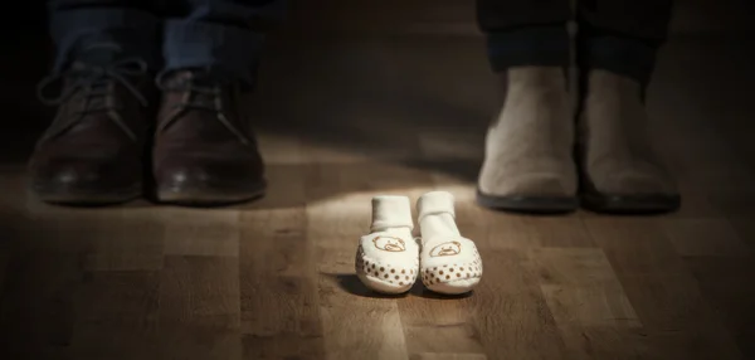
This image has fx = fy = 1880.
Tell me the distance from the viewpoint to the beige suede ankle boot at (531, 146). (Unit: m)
1.93
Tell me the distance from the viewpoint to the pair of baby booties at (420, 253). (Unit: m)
1.75
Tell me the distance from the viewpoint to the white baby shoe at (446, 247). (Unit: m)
1.72
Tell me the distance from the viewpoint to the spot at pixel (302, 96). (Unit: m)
2.25
